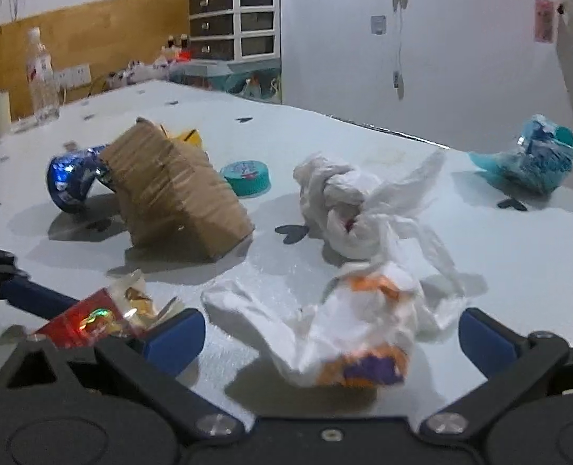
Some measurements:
Please tell me the depth of the spot at pixel column 331, row 31 as seen from the camera. I need it in centimeters. Use a full sentence.
Answer: From the lens, the spot at pixel column 331, row 31 is about 117.4 centimetres away.
What depth does the camera see the spot at pixel column 78, row 39 at in centimeters? Use a full sentence.
Answer: The spot at pixel column 78, row 39 lies at roughly 136.6 centimetres from the camera.
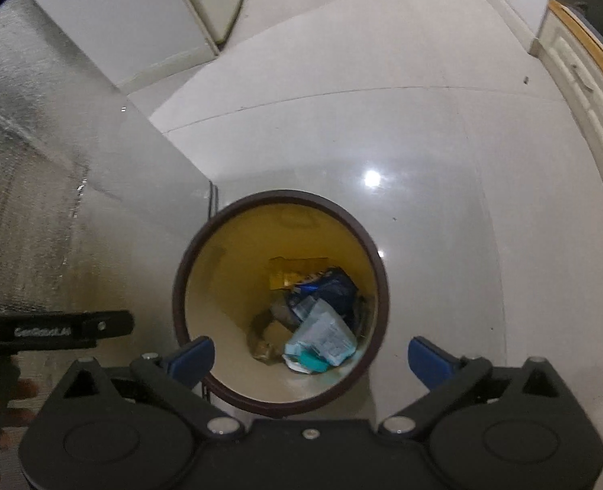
Please tell me the depth of the spot at pixel column 397, row 401 as seen from the camera. I need it in centimeters. Use a full sentence.
Answer: From the lens, the spot at pixel column 397, row 401 is about 47.9 centimetres away.
What depth does the camera see the spot at pixel column 172, row 339 at in centimeters? Use a full sentence.
Answer: The spot at pixel column 172, row 339 lies at roughly 48.1 centimetres from the camera.
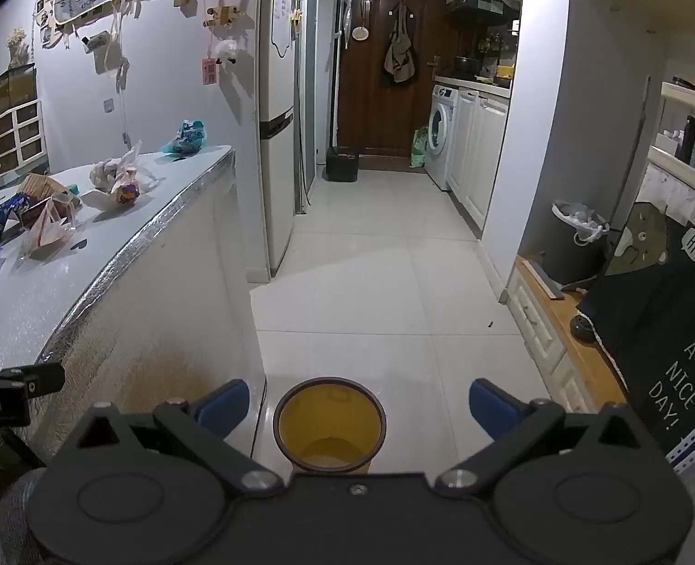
Please tell me the depth of the spot at pixel column 373, row 109 as seen from the camera. I need it in centimeters. Use a full sentence.
Answer: From the lens, the spot at pixel column 373, row 109 is about 296.1 centimetres away.
What depth does the camera see the spot at pixel column 102, row 204 at in centimeters? Use a full sentence.
Answer: The spot at pixel column 102, row 204 lies at roughly 39.4 centimetres from the camera.
